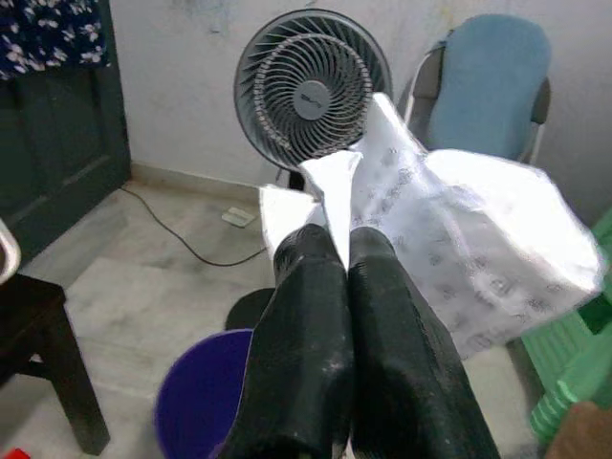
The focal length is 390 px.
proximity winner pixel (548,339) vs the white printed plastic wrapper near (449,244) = white printed plastic wrapper near (449,244)
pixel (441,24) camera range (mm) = 1153
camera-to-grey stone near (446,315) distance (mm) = not visible
